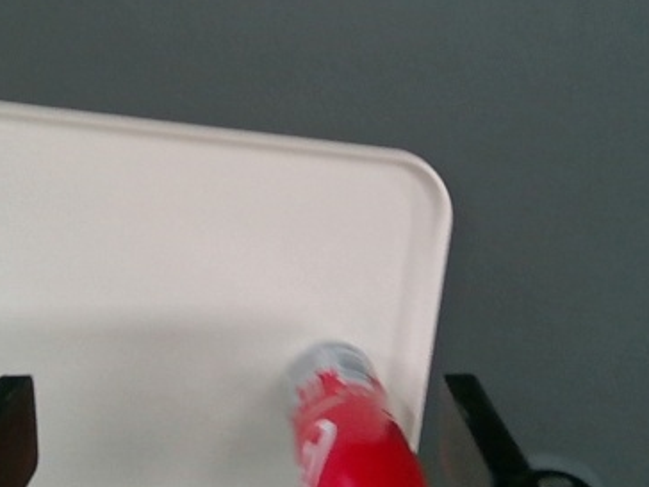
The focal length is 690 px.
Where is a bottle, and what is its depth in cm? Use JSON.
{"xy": [362, 478], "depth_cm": 25.1}
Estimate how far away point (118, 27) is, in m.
0.34
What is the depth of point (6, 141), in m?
0.34
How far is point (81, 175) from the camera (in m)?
0.34
